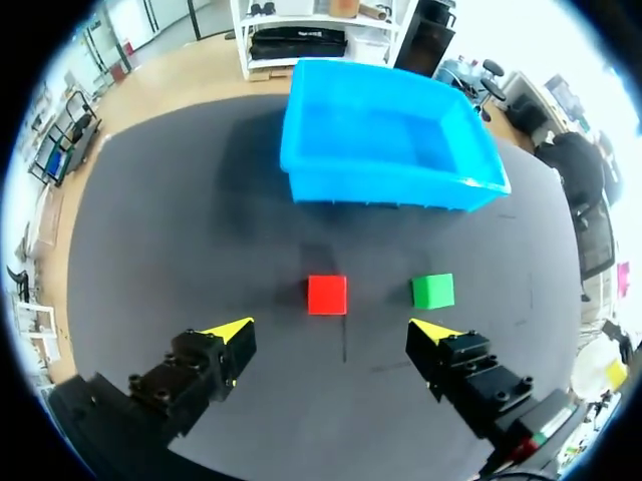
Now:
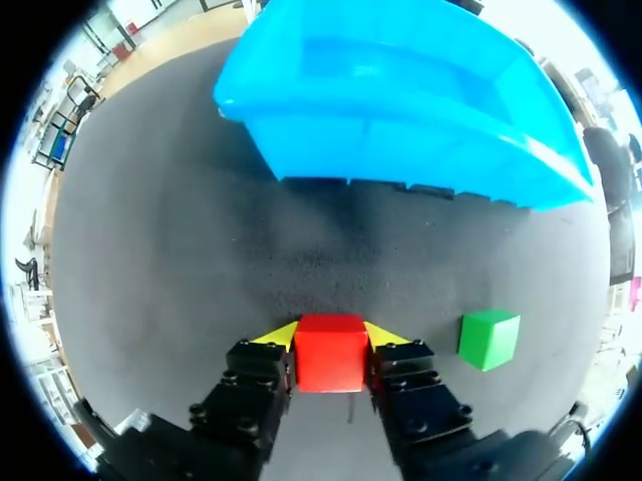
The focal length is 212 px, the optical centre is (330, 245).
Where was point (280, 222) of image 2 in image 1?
[296, 226]
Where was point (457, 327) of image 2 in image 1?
[410, 287]
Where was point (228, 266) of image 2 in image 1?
[265, 251]
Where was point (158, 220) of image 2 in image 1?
[211, 225]
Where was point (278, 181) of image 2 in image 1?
[294, 203]
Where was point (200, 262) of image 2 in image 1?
[245, 250]
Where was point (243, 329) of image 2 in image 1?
[273, 290]
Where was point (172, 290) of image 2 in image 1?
[221, 270]
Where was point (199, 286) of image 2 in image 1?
[243, 265]
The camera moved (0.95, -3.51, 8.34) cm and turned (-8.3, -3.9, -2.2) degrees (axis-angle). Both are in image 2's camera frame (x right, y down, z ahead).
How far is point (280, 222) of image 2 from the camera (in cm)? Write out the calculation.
In image 1: (296, 226)
Lens distortion: small
With the camera's turn undone = (296, 226) rotated by (8.3, 3.9, 2.2) degrees = (311, 194)
Shift in x = 311 - 280 = 31 px
Pixels from centre = 311 - 330 = -19 px
Depth = (focal length · move right - pixels from centre · move ahead) / shift = (212 · 0.95 - (-19) · 8.34) / 31 = (201.4 - (-158.46)) / 31 = 359.86 / 31 = 11.6 cm
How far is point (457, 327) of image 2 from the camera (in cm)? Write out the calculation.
In image 1: (410, 287)
Lens distortion: too large to triangulate
Depth by eye ≈ 10.8 cm
